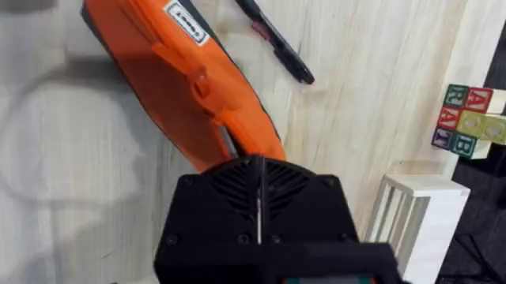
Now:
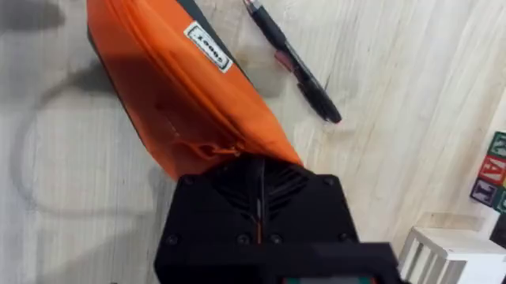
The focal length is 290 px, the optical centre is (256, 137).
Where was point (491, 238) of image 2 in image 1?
[452, 179]
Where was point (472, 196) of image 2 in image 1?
[433, 143]
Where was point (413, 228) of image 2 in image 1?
[384, 175]
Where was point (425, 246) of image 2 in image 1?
[396, 189]
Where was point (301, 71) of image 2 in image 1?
[276, 39]
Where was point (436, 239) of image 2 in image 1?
[405, 183]
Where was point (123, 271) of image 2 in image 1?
[132, 232]
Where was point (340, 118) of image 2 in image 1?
[313, 80]
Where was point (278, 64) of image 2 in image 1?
[255, 34]
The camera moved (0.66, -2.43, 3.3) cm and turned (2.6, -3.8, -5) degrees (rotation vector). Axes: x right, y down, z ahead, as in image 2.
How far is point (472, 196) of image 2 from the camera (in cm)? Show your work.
Same point in image 1: (433, 143)
Lens distortion: small
With the camera's turn undone = (433, 143) rotated by (-2.6, 3.8, 5) degrees = (459, 174)
Parallax in y = 174 - 196 = -22 px
Pixels from centre = 174 - 137 = 37 px
Depth = (focal length * move down - pixels from centre * move ahead) / parallax = (290 * (-2.43) - 37 * 3.3) / (-22) = (-704.7 - 122.1) / (-22) = -826.8 / (-22) = 37.6 cm
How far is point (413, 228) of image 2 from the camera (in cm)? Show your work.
Same point in image 1: (384, 175)
Lens distortion: small
With the camera's turn undone = (384, 175) rotated by (-2.6, 3.8, 5) degrees = (404, 202)
Parallax in y = 202 - 228 = -26 px
Pixels from centre = 202 - 137 = 65 px
Depth = (focal length * move down - pixels from centre * move ahead) / parallax = (290 * (-2.43) - 65 * 3.3) / (-26) = (-704.7 - 214.5) / (-26) = -919.2 / (-26) = 35.4 cm
